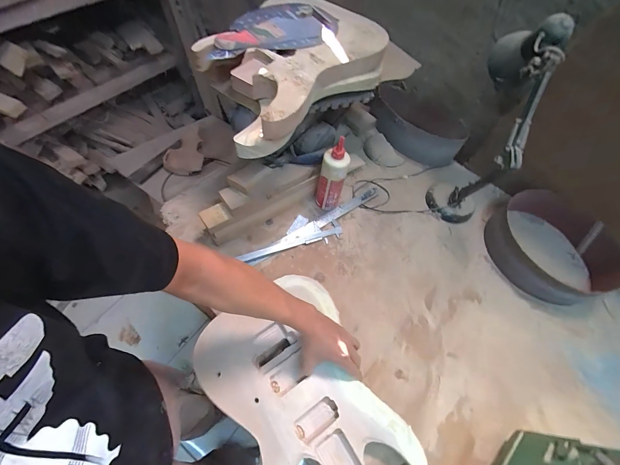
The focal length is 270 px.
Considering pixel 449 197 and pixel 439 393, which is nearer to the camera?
pixel 439 393

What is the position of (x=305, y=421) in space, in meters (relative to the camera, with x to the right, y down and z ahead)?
(-0.009, 0.351, 0.510)

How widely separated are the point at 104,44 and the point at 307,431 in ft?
5.324

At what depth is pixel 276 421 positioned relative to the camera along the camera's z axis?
1.631 feet

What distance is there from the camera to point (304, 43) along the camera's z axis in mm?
537

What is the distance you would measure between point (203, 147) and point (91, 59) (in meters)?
0.580

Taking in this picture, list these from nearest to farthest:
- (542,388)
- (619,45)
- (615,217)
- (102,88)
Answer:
1. (619,45)
2. (542,388)
3. (615,217)
4. (102,88)

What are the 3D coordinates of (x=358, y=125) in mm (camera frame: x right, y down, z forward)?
(175, -385, 987)

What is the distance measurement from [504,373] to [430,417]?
206 millimetres

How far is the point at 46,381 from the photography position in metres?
0.228

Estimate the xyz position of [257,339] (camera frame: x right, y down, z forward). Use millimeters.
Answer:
(-109, 219, 563)

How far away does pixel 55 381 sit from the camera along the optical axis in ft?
0.786

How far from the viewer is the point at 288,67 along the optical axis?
50.6cm

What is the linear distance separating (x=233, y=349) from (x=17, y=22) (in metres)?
1.178

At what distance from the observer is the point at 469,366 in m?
0.614

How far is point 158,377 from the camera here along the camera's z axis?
0.505 m

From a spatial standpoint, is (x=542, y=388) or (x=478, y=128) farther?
(x=478, y=128)

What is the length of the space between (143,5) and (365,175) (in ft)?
3.735

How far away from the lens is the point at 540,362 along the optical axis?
0.625 metres

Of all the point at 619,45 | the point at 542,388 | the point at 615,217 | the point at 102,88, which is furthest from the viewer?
the point at 102,88

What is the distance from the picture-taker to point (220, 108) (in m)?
1.461

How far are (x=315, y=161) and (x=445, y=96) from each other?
57.7 centimetres
